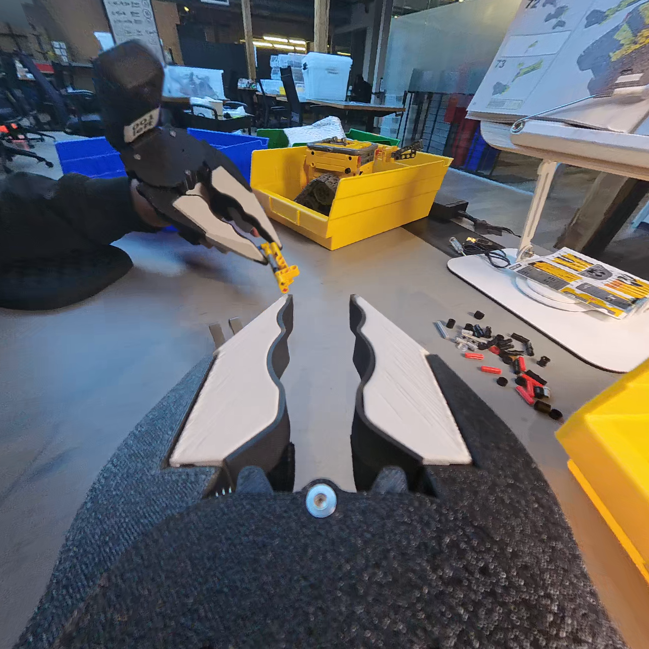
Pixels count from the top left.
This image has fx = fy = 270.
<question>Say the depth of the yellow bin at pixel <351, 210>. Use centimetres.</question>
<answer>38.3 centimetres</answer>
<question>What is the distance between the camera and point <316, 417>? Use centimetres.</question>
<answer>20.2 centimetres</answer>
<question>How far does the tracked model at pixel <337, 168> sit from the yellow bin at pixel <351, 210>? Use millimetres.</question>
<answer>97 millimetres</answer>
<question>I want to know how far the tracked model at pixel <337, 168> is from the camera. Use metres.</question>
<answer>0.428 metres</answer>
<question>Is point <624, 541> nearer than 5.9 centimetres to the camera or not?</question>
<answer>No</answer>
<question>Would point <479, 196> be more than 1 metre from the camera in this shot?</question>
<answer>Yes</answer>
